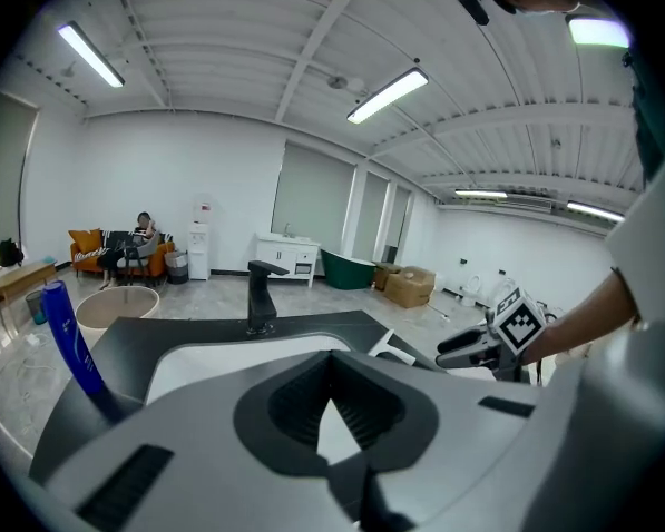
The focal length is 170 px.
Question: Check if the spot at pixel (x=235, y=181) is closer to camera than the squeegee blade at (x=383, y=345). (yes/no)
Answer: No

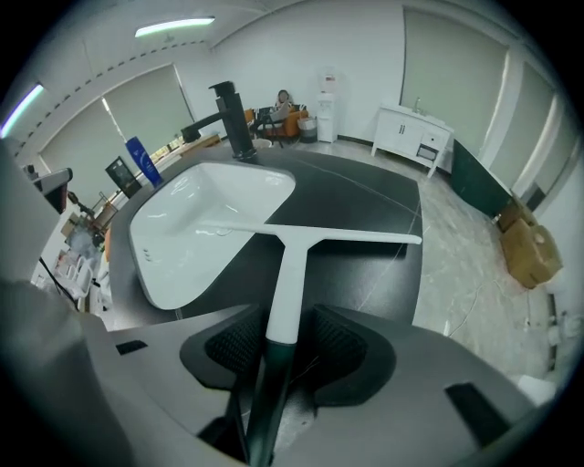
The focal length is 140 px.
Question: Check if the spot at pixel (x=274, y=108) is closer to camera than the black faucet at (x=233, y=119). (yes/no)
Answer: No

